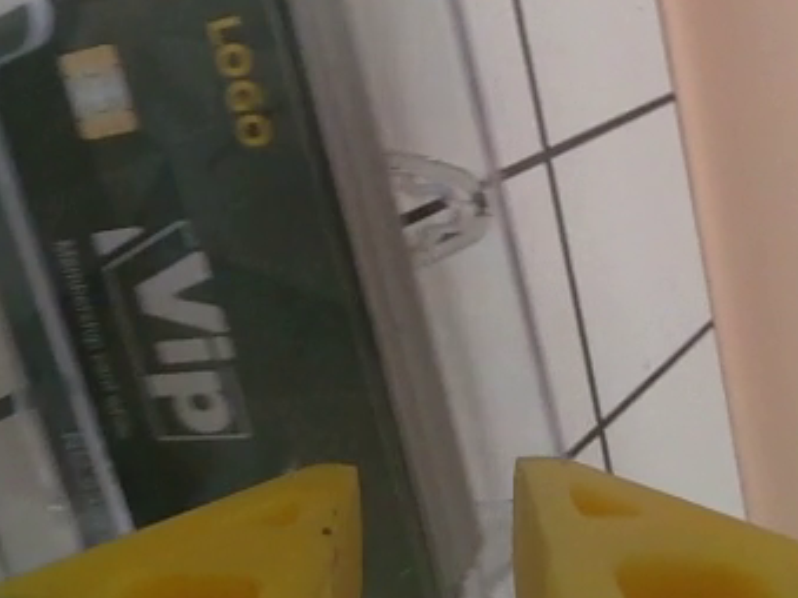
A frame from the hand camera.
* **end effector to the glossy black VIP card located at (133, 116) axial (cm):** 3.1
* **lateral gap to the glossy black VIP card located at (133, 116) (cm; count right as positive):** -3.5
